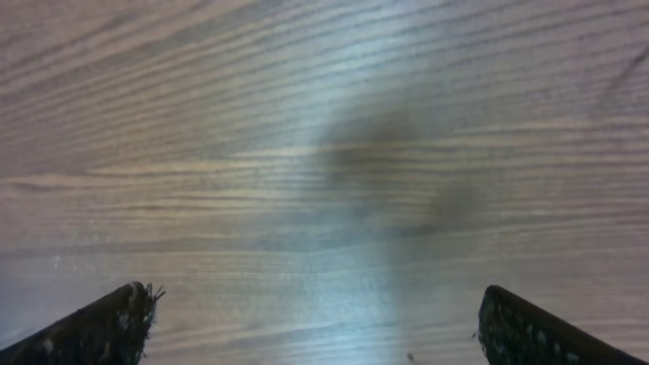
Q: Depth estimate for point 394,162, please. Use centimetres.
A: 25.6 centimetres.
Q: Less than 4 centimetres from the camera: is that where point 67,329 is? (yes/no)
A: No.
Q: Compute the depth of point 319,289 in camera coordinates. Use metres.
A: 0.292 metres.
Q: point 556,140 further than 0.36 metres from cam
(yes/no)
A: No.
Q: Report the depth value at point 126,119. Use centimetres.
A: 27.8 centimetres.
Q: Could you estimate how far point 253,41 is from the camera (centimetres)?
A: 24.9 centimetres.
